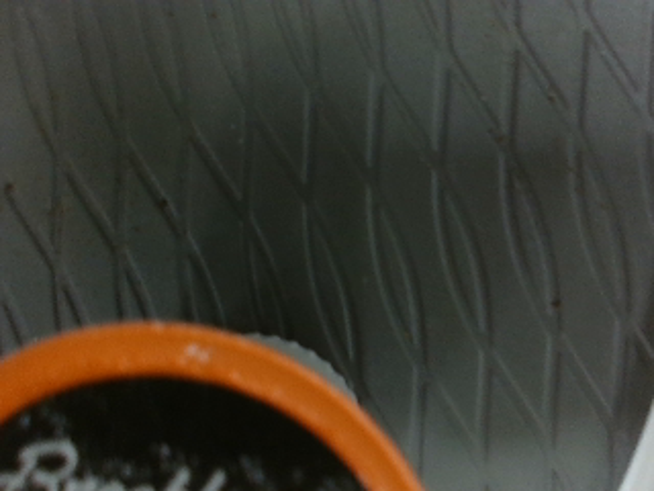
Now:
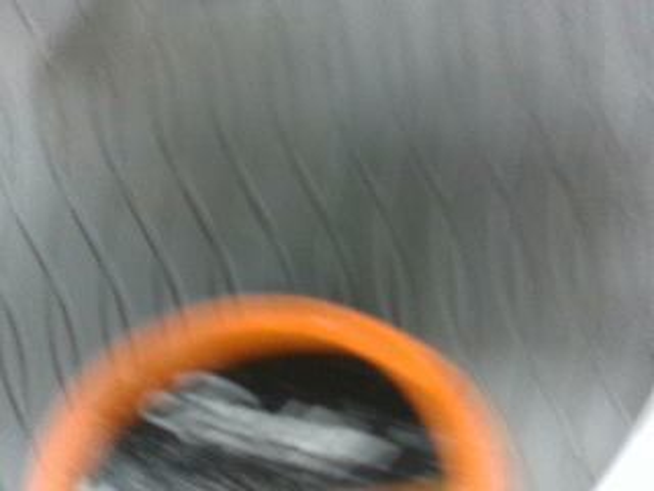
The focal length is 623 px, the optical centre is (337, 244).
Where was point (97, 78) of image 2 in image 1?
out of view
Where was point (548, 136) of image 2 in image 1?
[485, 98]
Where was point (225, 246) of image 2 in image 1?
[126, 249]
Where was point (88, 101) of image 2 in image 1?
out of view
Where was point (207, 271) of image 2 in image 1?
[107, 279]
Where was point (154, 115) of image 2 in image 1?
[33, 103]
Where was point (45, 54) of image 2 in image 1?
out of view
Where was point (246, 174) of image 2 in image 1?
[143, 165]
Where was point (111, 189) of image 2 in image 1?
out of view
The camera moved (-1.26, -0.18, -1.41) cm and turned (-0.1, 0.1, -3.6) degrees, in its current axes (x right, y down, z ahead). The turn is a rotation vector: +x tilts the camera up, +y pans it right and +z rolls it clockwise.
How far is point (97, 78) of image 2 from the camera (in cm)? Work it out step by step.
In image 1: out of view, so can't triangulate
Depth ≈ 10.8 cm
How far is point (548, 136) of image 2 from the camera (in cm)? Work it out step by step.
In image 1: (485, 98)
Lens distortion: small
With the camera's turn undone = (485, 98) rotated by (0.1, -0.1, 3.6) degrees = (493, 106)
Disparity in x = 493 − 548 = -55 px
Pixels from centre = 493 − 337 = 156 px
Depth = (focal length × move right − pixels from centre × move ahead) ÷ disparity = (623 × (-1.26) − 156 × (-1.41)) ÷ (-55) = (-784.98 − (-219.96)) ÷ (-55) = -565.02 ÷ (-55) = 10.3 cm
